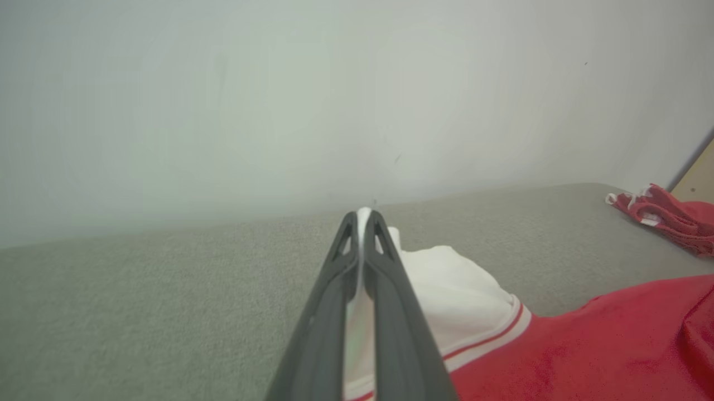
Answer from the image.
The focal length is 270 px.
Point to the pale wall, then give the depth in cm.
<278, 101>, 38.3 cm

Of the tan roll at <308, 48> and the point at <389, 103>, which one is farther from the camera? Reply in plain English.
I'd need a view that shows the tan roll, and this one doesn't.

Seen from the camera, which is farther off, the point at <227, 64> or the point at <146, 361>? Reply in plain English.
I think the point at <227, 64>.

